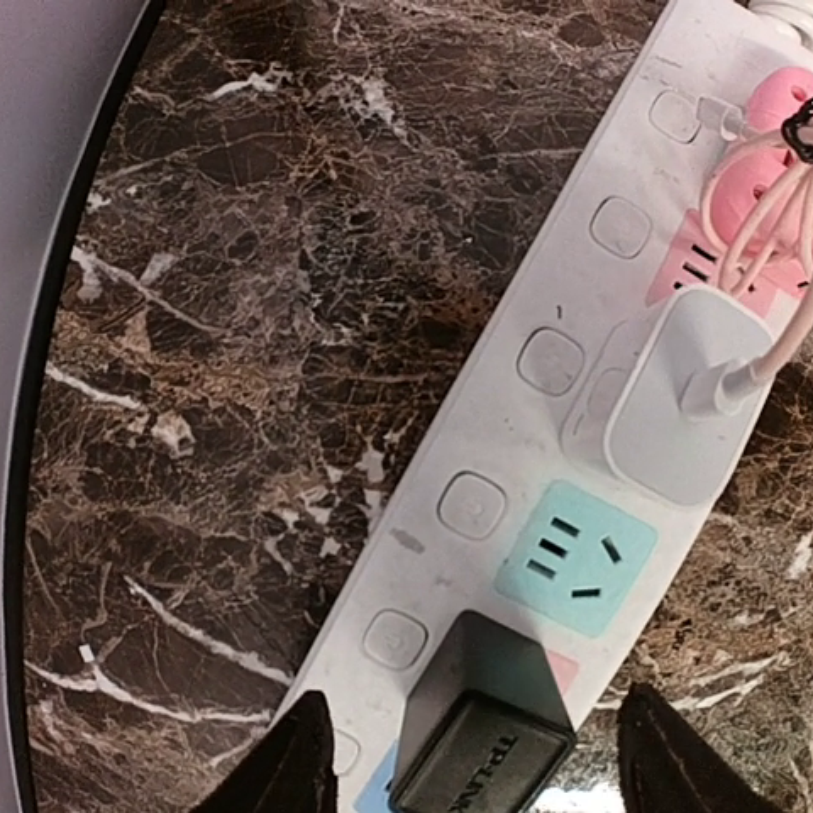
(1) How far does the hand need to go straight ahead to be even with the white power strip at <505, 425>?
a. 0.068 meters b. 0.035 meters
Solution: a
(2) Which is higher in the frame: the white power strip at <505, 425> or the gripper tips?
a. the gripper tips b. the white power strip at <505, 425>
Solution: b
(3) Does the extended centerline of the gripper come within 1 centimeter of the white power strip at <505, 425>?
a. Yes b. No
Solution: b
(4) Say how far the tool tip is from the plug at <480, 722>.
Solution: 0.006 meters.
